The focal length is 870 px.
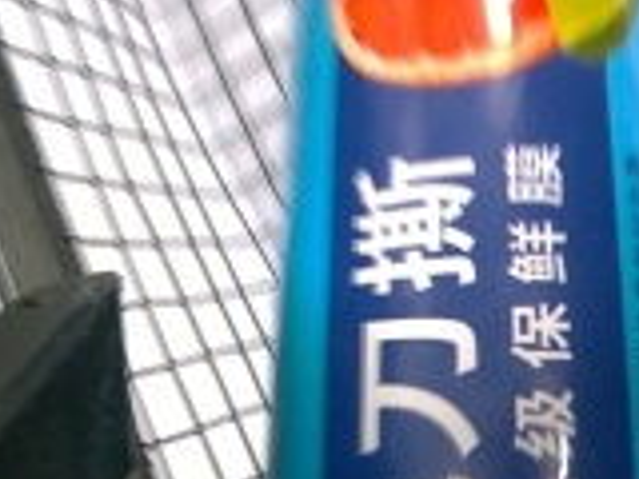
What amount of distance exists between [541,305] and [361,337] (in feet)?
0.059

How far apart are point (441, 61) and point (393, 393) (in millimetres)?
35

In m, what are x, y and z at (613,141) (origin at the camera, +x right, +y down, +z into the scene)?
(0.030, -0.010, 0.088)

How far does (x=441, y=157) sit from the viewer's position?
0.289 ft

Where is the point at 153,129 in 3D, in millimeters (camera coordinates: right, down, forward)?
(-39, -26, 210)

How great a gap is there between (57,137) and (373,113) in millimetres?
98

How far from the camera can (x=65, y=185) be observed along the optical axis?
0.550ft

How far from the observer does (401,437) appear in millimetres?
82

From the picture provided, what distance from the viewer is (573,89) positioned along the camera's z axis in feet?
0.291

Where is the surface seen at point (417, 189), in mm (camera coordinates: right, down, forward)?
(10, -5, 88)

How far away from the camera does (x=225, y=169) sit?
230mm

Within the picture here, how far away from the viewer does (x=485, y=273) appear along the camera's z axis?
0.277ft

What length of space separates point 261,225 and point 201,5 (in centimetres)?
6.1

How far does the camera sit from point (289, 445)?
0.280 ft

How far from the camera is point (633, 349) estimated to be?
8.2 cm

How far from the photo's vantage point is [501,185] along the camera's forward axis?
0.086 m

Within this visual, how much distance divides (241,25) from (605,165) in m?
0.157
